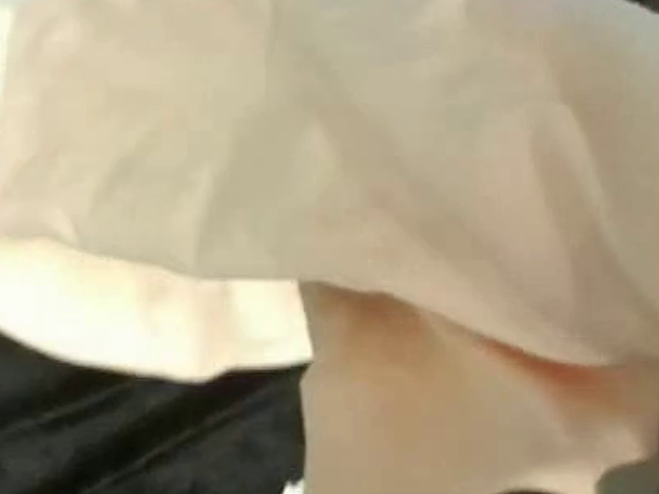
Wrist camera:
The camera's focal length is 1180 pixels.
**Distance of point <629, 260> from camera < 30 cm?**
yes

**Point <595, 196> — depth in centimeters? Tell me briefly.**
It's roughly 15.7 cm from the lens.

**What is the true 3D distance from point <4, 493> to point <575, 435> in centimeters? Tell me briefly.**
Approximately 41.6 cm.

